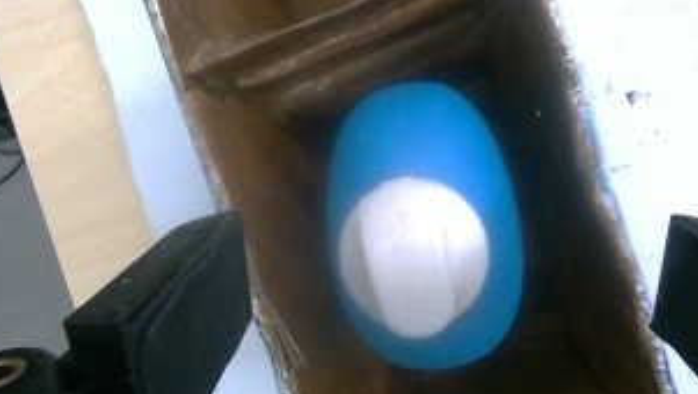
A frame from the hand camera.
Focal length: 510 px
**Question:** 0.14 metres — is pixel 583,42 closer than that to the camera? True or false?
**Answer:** False

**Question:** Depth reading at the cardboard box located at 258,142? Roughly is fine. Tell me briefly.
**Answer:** 0.18 metres from the camera.

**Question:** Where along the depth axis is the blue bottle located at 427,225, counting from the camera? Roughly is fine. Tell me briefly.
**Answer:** Somewhere near 0.10 metres.

